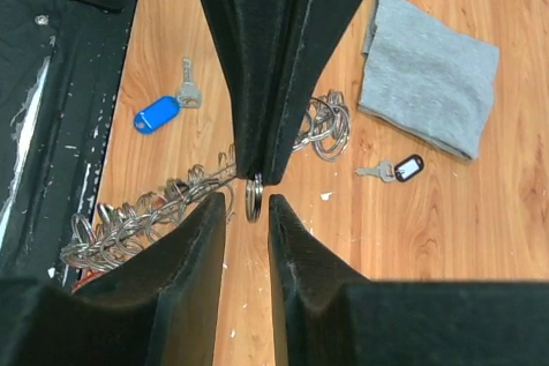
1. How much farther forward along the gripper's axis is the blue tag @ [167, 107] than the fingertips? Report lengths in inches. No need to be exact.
9 inches
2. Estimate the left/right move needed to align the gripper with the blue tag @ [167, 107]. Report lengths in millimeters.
86 millimeters left
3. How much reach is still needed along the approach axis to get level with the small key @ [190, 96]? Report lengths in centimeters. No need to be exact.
24 centimeters
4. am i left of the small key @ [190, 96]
no
